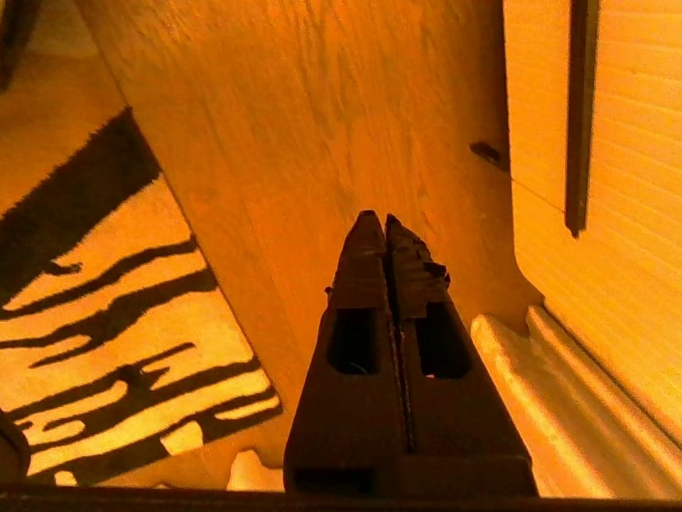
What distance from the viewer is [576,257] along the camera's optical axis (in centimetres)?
50.2

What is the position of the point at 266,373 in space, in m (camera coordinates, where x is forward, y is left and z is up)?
(0.807, 0.130, -0.206)

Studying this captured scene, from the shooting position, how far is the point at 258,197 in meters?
0.663

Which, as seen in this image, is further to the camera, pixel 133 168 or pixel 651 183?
pixel 133 168

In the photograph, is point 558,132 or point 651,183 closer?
point 651,183

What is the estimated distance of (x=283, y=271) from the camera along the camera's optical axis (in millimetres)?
729

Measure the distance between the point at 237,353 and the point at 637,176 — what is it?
2.008 feet

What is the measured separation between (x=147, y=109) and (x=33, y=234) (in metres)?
0.226

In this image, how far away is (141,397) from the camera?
741mm

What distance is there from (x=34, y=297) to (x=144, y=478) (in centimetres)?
39.3

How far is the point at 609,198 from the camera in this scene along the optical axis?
16.46 inches

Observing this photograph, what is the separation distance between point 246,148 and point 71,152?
0.705ft

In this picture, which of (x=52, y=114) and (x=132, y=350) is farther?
(x=132, y=350)

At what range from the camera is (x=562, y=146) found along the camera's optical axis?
1.529ft

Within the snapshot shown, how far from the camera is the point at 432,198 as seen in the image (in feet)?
2.412

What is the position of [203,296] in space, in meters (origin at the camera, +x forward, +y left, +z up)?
(0.706, 0.209, -0.062)

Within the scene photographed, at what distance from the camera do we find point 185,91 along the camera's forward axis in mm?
576
